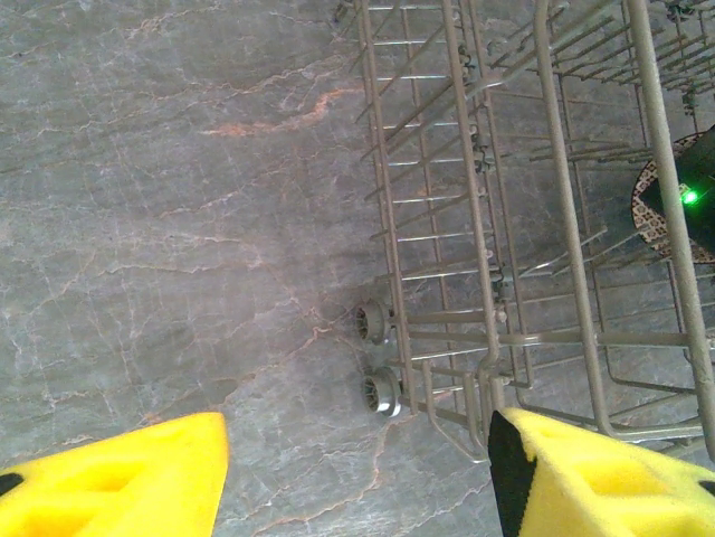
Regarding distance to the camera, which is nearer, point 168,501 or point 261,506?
point 168,501

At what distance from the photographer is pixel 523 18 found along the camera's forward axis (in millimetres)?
461

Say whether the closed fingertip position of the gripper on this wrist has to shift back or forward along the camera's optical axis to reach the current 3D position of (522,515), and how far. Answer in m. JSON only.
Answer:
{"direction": "back", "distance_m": 0.018}

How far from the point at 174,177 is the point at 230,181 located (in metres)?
0.038

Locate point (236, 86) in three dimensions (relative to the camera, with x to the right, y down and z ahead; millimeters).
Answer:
(-88, -139, 333)

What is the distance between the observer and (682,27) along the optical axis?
1.734 ft

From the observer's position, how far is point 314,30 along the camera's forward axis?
36.5cm

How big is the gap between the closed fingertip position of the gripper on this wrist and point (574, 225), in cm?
12.2

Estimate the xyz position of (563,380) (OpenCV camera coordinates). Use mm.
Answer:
(200, 105, 413)

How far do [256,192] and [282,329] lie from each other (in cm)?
10.3

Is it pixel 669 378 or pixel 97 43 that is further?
pixel 669 378

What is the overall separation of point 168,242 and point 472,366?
0.862 ft

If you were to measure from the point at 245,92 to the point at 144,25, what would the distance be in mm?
82

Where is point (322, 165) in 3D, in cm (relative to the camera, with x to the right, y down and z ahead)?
(-2.4, -8.3, 35.1)

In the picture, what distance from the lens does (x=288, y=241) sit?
1.089ft

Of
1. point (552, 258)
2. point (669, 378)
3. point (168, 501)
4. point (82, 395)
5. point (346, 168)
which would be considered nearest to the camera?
point (168, 501)

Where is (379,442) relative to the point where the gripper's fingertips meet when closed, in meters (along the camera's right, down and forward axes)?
(0.020, 0.098, 0.243)

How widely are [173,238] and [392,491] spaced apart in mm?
248

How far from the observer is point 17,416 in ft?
0.839

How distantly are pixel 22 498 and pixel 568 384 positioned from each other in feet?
1.446

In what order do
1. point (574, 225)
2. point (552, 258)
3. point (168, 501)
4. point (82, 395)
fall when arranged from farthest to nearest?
point (552, 258) > point (82, 395) > point (574, 225) > point (168, 501)

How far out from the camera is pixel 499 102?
43.1 cm

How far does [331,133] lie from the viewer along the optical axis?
357mm

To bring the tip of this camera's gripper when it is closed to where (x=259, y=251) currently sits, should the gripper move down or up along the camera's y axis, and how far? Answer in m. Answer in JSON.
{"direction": "up", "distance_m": 0.048}

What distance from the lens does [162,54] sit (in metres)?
0.316

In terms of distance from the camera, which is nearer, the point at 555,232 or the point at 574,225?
the point at 574,225

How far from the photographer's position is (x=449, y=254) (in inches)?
15.14
